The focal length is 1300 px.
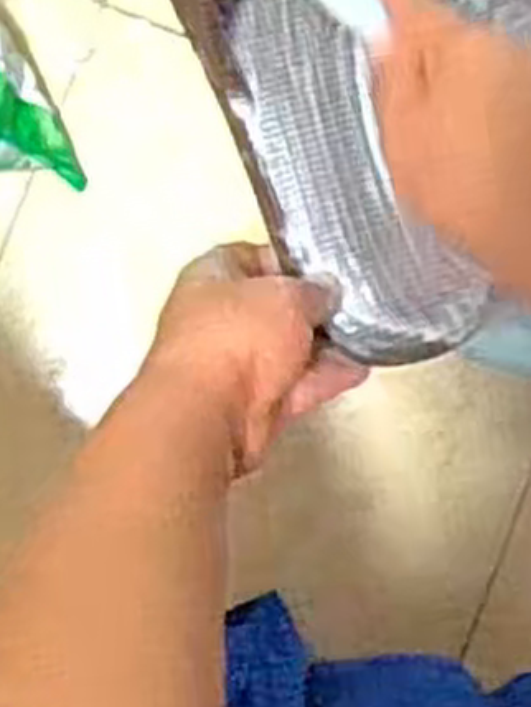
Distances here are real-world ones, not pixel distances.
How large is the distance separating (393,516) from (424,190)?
1.087 ft

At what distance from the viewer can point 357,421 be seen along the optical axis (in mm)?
724

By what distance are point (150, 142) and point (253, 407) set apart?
11.03 inches

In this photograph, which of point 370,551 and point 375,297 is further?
point 370,551

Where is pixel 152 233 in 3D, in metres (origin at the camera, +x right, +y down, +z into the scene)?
(-0.062, -0.066, 0.713)

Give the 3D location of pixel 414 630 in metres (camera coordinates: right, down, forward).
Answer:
(0.082, 0.152, 0.719)

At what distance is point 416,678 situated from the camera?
62.4cm

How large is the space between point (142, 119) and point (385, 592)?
0.957 feet

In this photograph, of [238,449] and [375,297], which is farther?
[375,297]

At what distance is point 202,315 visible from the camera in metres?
0.473

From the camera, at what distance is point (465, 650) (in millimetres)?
716

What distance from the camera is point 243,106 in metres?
0.541

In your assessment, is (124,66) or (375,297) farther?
(124,66)

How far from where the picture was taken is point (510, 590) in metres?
0.715

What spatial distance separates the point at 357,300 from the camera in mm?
545

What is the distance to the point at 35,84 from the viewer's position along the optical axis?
27.63 inches

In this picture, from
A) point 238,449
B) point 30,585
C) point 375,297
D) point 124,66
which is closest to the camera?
point 30,585

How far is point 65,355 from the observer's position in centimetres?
72.1

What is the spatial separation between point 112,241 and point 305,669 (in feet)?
0.835

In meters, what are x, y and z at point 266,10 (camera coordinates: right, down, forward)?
(0.000, -0.142, 0.534)

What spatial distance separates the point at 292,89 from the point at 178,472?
206 millimetres

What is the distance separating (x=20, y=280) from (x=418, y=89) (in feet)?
1.087

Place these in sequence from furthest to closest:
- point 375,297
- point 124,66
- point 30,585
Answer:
point 124,66 > point 375,297 > point 30,585
